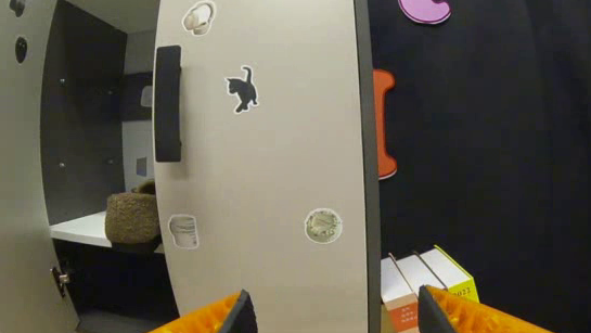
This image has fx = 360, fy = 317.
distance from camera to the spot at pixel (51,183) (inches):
19.1
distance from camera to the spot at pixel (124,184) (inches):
29.6
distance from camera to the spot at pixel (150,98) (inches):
28.7
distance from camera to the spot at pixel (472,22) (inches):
29.8
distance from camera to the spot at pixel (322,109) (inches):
15.7
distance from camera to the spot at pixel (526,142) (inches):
29.6
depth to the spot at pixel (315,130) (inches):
15.8
